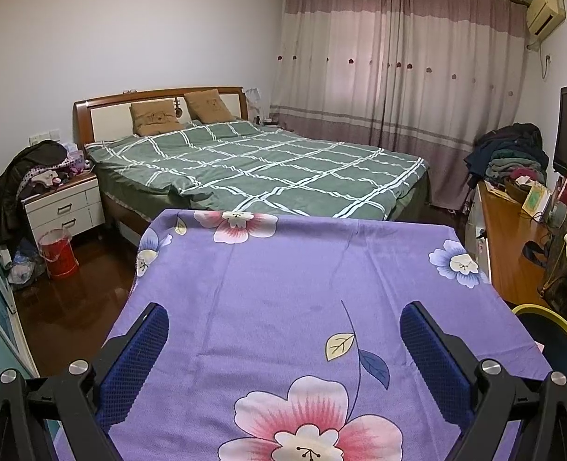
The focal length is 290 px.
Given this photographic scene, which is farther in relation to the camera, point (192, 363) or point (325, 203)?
point (325, 203)

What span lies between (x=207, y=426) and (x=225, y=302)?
0.611ft

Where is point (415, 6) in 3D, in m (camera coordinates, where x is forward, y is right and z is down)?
(2.150, 1.446, -2.436)

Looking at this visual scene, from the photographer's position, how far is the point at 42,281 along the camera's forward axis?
4.479 ft

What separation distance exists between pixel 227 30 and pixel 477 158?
2871 millimetres

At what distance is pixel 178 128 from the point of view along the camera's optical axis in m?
2.219

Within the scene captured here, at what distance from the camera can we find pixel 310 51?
304.1 cm

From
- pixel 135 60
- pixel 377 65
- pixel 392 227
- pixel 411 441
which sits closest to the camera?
pixel 411 441

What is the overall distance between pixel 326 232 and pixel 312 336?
0.857 feet

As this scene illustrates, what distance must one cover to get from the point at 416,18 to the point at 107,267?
3.678m

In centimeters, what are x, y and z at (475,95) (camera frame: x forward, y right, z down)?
(220.9, 198.1, -138.3)

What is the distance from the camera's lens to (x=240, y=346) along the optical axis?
12.51 inches

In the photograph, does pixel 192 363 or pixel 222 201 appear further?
pixel 222 201

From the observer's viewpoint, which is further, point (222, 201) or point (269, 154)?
point (269, 154)

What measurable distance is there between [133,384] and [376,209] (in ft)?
3.712

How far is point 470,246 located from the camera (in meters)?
1.593

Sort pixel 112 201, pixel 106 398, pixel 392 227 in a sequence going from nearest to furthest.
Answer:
pixel 106 398
pixel 392 227
pixel 112 201

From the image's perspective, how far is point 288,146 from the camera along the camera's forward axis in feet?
7.261

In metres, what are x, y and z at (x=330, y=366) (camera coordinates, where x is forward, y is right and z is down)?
(0.297, 0.054, 0.155)

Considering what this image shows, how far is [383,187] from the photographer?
55.24 inches

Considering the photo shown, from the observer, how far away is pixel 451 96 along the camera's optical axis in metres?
2.367

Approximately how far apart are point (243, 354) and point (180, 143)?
6.870 feet

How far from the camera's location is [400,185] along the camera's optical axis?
1.521 m
